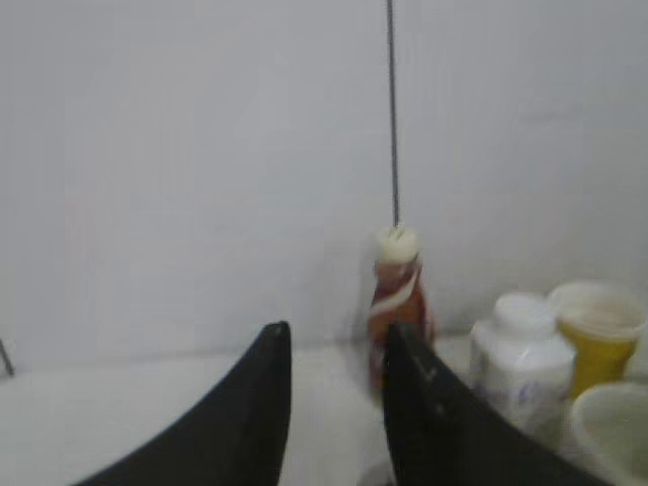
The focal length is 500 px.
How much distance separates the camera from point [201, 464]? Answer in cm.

6.5cm

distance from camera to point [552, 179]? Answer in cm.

45.2cm

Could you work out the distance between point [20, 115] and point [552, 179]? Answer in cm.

45.6cm

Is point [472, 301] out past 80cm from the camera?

no

